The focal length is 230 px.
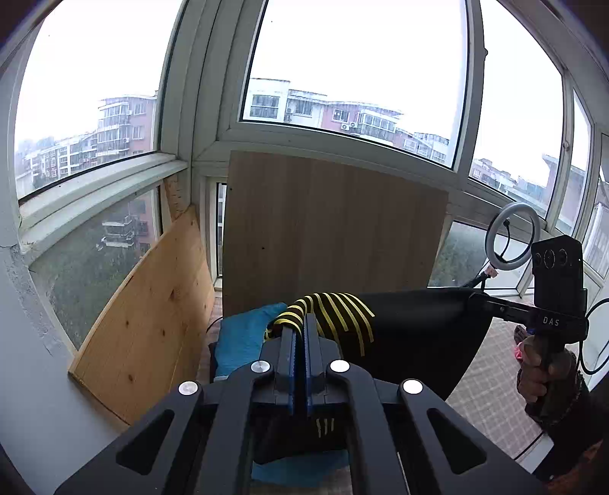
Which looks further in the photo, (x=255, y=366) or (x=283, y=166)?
(x=283, y=166)

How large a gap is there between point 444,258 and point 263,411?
782mm

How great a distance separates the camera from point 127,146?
0.255m

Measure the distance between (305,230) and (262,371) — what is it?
0.363m

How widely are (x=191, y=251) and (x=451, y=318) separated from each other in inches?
17.95

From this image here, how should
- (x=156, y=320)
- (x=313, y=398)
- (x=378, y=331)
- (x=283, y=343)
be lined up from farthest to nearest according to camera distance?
1. (x=156, y=320)
2. (x=378, y=331)
3. (x=283, y=343)
4. (x=313, y=398)

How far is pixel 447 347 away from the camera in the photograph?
0.147 meters

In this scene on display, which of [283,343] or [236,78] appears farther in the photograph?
[236,78]

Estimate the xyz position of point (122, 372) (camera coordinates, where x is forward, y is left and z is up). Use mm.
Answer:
(178, 196, -126)

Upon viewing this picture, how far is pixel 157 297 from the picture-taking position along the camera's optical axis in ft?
0.971

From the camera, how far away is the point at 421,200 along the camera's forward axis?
449 millimetres

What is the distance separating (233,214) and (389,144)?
36.2 centimetres

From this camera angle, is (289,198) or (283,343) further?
(289,198)

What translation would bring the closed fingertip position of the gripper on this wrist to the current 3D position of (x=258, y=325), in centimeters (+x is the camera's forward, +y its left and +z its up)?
(27.7, 7.7, -8.6)

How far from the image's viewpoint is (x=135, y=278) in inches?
9.39

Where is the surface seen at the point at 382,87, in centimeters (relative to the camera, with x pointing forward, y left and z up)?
(37.9, -17.3, 36.5)

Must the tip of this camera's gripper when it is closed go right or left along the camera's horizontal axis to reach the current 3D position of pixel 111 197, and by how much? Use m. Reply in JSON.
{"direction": "left", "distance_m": 0.204}

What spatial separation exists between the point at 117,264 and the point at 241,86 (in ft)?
1.182

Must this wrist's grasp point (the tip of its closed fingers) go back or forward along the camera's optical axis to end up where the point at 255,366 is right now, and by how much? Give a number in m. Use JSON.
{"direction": "back", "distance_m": 0.054}

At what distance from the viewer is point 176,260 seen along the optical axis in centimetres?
37.4

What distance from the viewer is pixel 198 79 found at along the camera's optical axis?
30.0 cm

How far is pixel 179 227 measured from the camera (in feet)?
1.267

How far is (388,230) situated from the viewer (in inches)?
17.81

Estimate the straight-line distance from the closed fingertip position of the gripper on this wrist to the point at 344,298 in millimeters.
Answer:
30

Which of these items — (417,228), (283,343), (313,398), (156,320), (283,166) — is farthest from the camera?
(417,228)

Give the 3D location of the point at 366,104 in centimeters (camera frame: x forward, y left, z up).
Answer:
(39.8, -13.7, 32.2)

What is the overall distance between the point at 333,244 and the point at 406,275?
0.199 meters
